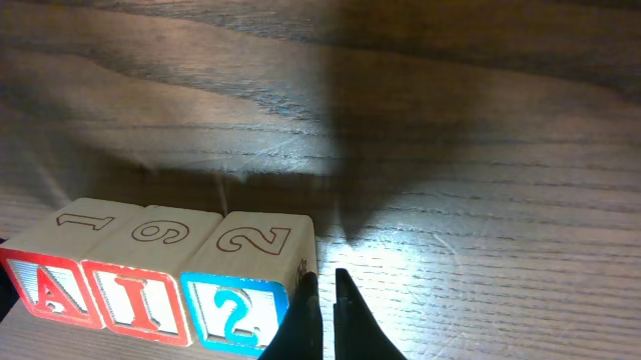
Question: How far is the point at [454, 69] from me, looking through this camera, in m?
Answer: 0.077m.

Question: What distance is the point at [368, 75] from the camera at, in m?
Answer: 0.082m.

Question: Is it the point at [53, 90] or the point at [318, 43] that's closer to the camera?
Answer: The point at [318, 43].

